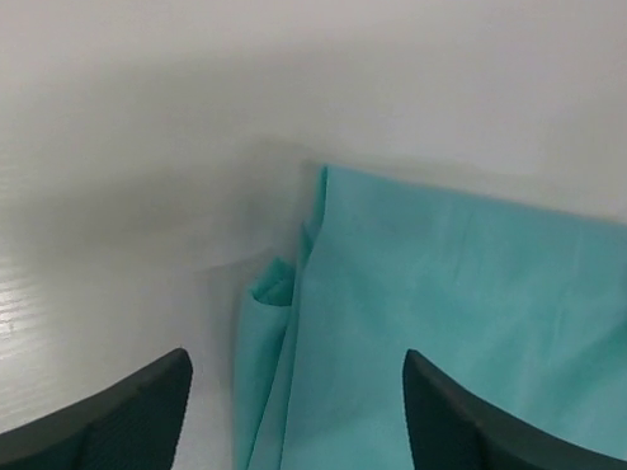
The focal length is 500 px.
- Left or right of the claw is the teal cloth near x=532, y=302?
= right
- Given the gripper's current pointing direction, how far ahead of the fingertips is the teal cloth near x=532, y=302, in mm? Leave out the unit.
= 77
